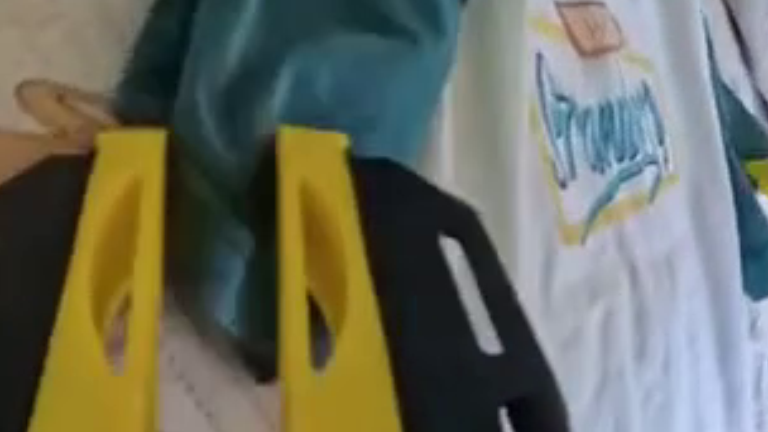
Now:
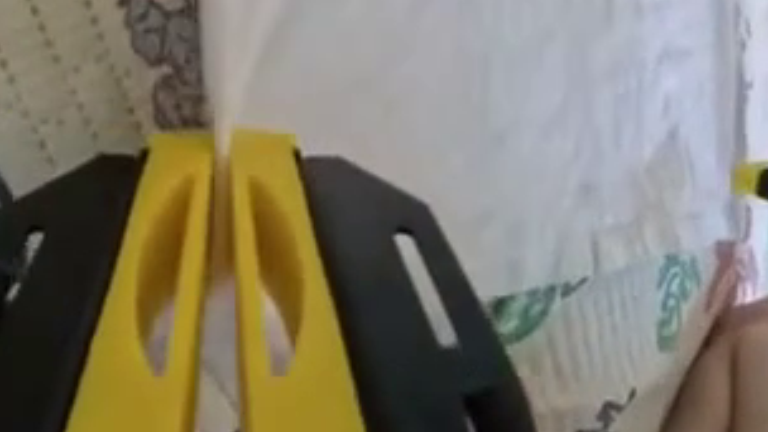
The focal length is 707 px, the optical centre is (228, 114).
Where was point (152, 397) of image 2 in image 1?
moved
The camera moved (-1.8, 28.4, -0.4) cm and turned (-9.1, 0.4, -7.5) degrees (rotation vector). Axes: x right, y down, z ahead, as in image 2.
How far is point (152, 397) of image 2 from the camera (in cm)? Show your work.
Match in image 1: it moved, so can't triangulate
Estimated depth ≈ 7.6 cm
